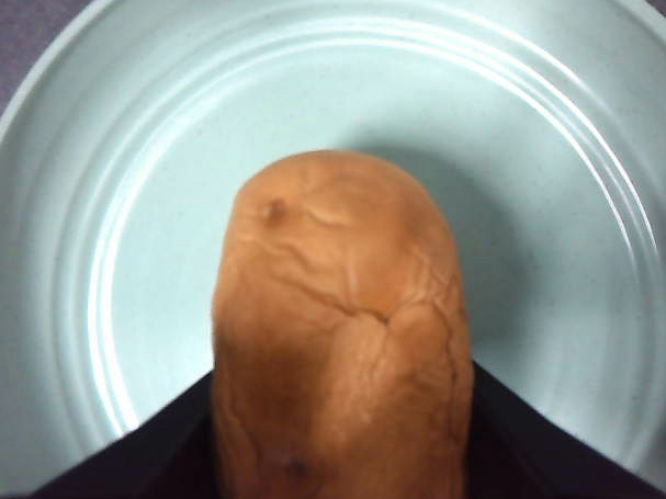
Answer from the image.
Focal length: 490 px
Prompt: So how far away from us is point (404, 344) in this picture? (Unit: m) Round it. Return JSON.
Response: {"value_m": 0.08}

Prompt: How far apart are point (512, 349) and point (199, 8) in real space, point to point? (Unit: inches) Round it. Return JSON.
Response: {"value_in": 4}

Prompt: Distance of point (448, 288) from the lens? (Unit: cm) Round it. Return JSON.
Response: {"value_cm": 9}

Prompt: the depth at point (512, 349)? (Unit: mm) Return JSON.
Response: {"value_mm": 119}

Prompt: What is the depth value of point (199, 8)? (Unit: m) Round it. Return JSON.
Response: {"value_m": 0.12}

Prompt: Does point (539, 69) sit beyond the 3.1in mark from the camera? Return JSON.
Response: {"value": true}

